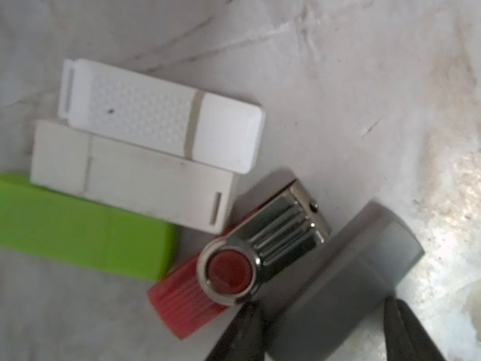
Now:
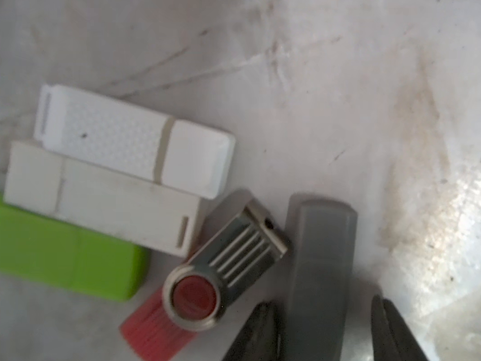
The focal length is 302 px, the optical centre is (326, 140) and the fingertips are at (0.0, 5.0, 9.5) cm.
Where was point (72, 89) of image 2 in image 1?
[96, 63]
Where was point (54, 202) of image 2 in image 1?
[82, 181]
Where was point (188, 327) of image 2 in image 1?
[220, 300]
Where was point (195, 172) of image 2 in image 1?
[227, 147]
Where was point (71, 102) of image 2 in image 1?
[95, 76]
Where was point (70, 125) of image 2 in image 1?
[96, 101]
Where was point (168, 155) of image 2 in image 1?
[198, 130]
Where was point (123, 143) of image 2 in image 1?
[152, 119]
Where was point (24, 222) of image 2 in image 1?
[52, 202]
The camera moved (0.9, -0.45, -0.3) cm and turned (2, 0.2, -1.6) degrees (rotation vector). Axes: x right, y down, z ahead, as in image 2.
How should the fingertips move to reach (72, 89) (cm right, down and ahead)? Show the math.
Match in image 1: (96, 63)
Lens distortion: small
Without the rotation = (96, 63) rotated by (-2, -0.2, 1.6) degrees = (98, 68)
Parallax in x = 98 - 72 = 26 px
Pixels from centre = 98 - 326 = -228 px
Depth = (focal length * move right - pixels from centre * move ahead) / parallax = (302 * 0.9 - (-228) * (-0.3)) / 26 = (271.8 - 68.4) / 26 = 203.4 / 26 = 7.8 cm
Right of the camera = (x - centre x) * depth / focal length = (72 - 326) * 7.8 / 302 = -6.6 cm
Down from the camera = (y - centre y) * depth / focal length = (89 - 140) * 7.8 / 302 = -1.3 cm
Offset = (right, down, depth) - fingertips = (-6.6, -1.3, 7.8) - (0.0, 5.0, 9.5) = (-6.6, -6.3, -1.7) cm
Between the fingers? no
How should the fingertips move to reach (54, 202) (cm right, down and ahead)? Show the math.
Match in image 1: (82, 181)
Lens distortion: small
Without the rotation = (82, 181) rotated by (-2, -0.2, 1.6) degrees = (78, 185)
Parallax in x = 78 - 54 = 24 px
Pixels from centre = 78 - 326 = -248 px
Depth = (focal length * move right - pixels from centre * move ahead) / parallax = (302 * 0.9 - (-248) * (-0.3)) / 24 = (271.8 - 74.4) / 24 = 197.4 / 24 = 8.2 cm
Right of the camera = (x - centre x) * depth / focal length = (54 - 326) * 8.2 / 302 = -7.4 cm
Down from the camera = (y - centre y) * depth / focal length = (202 - 140) * 8.2 / 302 = 1.7 cm
Offset = (right, down, depth) - fingertips = (-7.4, 1.7, 8.2) - (0.0, 5.0, 9.5) = (-7.4, -3.3, -1.3) cm
Between the fingers? no
